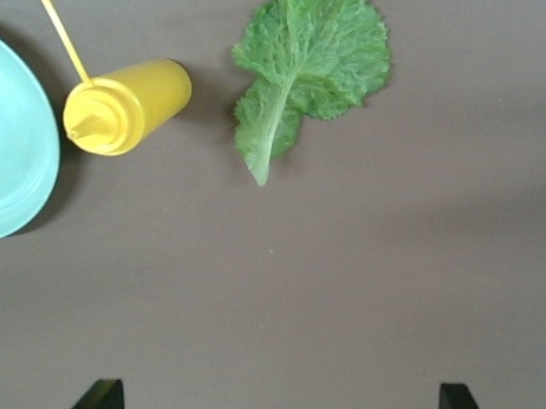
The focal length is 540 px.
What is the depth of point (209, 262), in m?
0.505
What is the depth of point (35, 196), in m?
0.464
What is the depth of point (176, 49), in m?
0.440
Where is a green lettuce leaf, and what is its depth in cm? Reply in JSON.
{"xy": [313, 46], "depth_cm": 42.3}
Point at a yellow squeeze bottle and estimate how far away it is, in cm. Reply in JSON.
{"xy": [114, 108], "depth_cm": 31.0}
